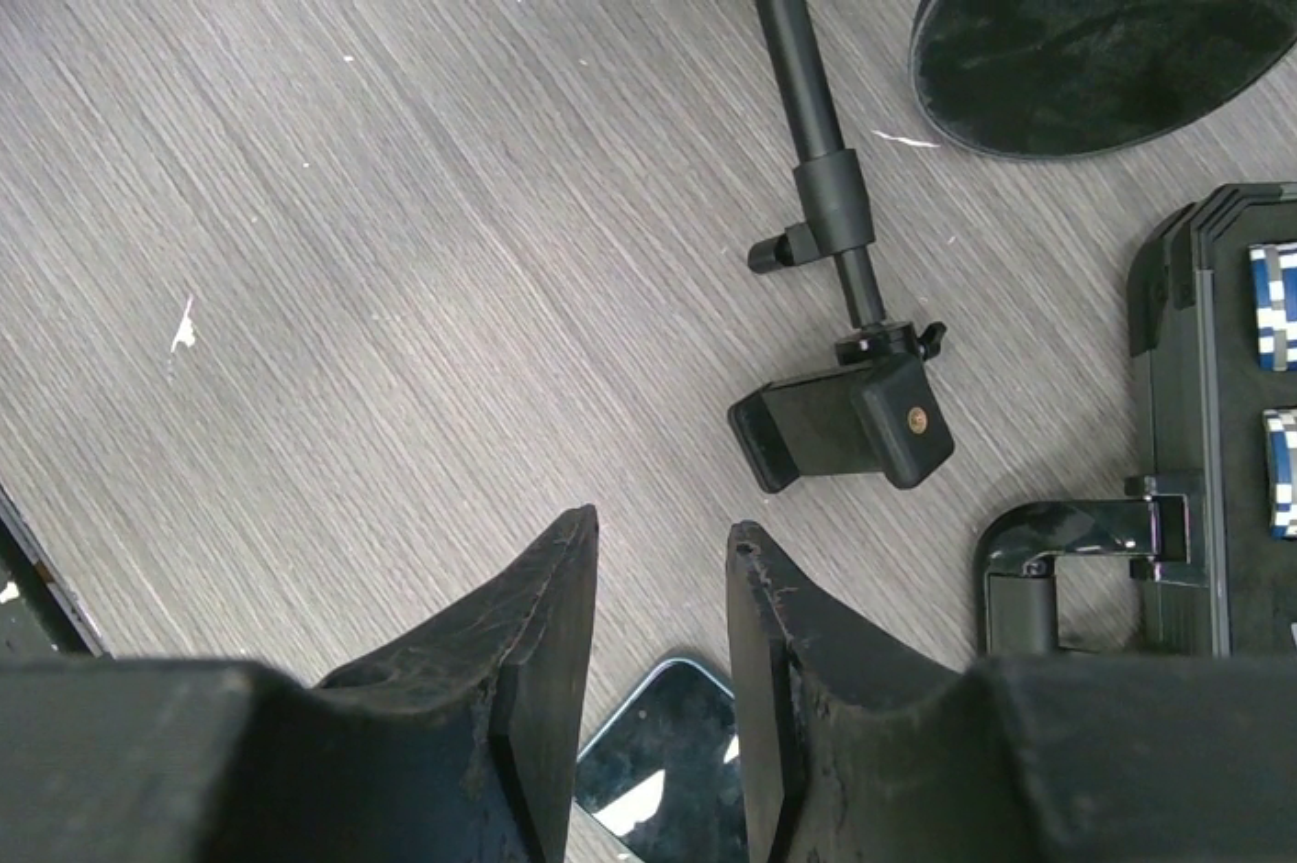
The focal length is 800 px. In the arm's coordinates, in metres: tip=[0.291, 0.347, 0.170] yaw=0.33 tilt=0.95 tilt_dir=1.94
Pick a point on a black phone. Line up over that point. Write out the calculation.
Black phone: at (660, 790)
Going straight down, the gripper lands at: (687, 512)
Error right in the image ≈ -0.009 m
Error up in the image ≈ -0.104 m
Image right, in the arm's axes = (cos(yaw), sin(yaw)) = (cos(0.33), sin(0.33)) = (0.946, 0.324)
Image up, in the arm's axes = (-sin(yaw), cos(yaw)) = (-0.324, 0.946)
Move = error right * image right + error up * image up = -0.009 * (0.946, 0.324) + (-0.104) * (-0.324, 0.946) = (0.025, -0.101) m
Goal = tip + move = (0.291, 0.347) + (0.025, -0.101) = (0.316, 0.246) m
Distance to move = sqrt(0.025^2 + (-0.101)^2) = 0.104 m
Already lined up (within 0.02 m)? 0.104 >= 0.02, so no
